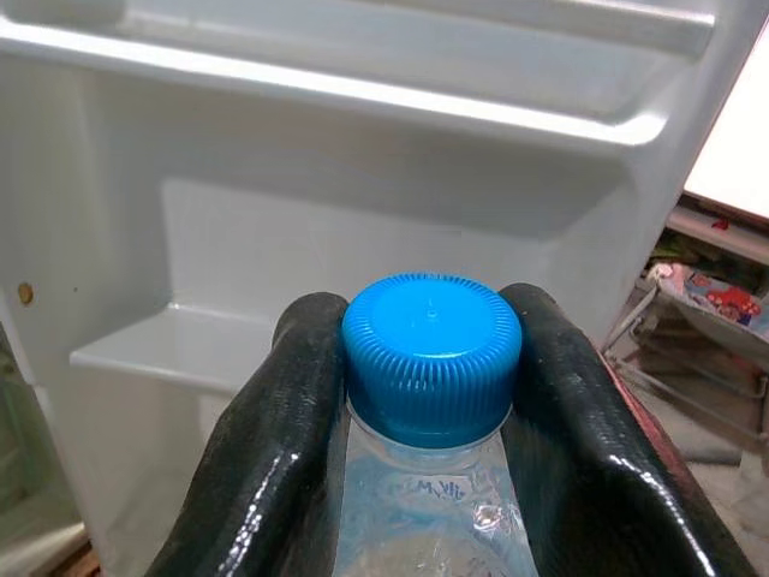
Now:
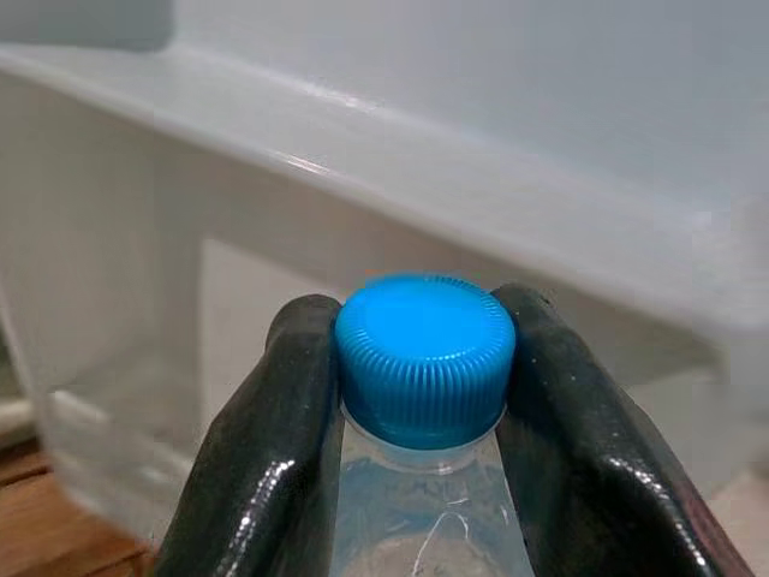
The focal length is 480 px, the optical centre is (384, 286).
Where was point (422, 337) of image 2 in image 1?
moved
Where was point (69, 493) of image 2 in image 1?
out of view
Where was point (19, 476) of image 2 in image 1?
out of view
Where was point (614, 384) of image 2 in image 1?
on the gripper
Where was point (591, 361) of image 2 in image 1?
on the gripper
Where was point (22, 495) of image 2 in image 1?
out of view
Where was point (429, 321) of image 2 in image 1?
moved
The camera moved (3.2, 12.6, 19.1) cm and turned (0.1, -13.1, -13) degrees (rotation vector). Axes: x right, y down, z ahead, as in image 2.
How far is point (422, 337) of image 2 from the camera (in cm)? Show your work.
Same point in image 1: it moved, so can't triangulate
Depth by eye ≈ 7.5 cm
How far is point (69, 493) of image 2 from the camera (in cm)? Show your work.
Same point in image 1: out of view, so can't triangulate
Depth by eye ≈ 37.8 cm
